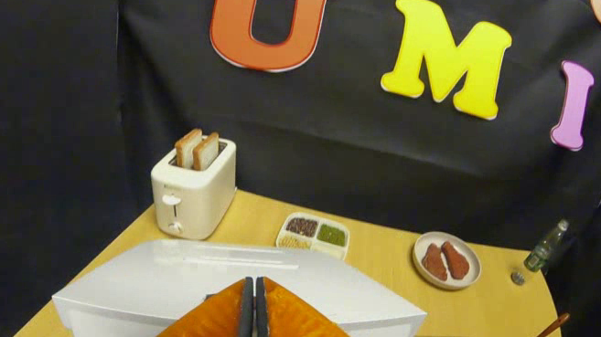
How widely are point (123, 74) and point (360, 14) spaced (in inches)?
25.40

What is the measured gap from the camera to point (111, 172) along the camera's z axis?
2.461 ft

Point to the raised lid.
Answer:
(125, 290)

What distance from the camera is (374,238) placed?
0.645m

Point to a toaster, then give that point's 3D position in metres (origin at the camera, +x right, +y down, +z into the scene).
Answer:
(192, 194), at (-0.181, 0.052, 0.466)

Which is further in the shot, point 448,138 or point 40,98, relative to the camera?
point 448,138

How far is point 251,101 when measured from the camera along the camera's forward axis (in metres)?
0.704

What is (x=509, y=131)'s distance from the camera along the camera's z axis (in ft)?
2.118

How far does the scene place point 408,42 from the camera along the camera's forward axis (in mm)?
609

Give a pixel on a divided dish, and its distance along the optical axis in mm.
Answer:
[314, 234], 612 mm

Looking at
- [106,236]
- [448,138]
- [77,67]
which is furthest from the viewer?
[106,236]

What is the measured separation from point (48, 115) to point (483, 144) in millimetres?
1126

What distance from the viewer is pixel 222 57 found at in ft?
2.168

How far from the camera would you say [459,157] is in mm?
716

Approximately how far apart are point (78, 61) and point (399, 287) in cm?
93.4

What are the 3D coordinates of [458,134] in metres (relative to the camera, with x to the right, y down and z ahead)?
(0.424, -0.099, 0.695)

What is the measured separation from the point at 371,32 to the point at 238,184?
0.578 m

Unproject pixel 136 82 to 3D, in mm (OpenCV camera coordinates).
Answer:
(-453, -275, 692)

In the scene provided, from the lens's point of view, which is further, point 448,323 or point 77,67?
point 77,67

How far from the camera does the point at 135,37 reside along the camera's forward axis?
614 millimetres
